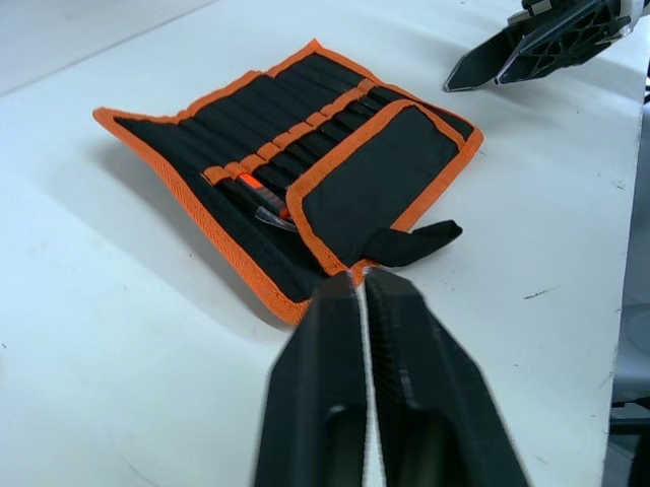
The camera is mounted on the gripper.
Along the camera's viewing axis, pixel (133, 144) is 21.7 centimeters out.
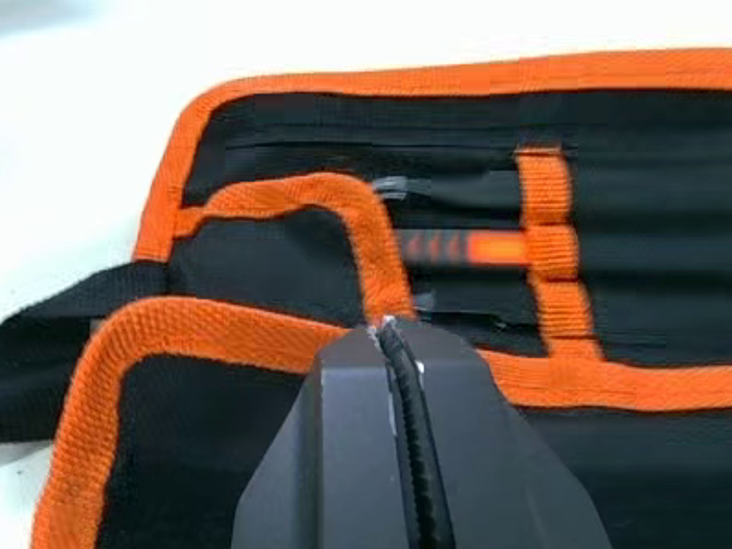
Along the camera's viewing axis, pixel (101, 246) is 18.6 centimeters out.
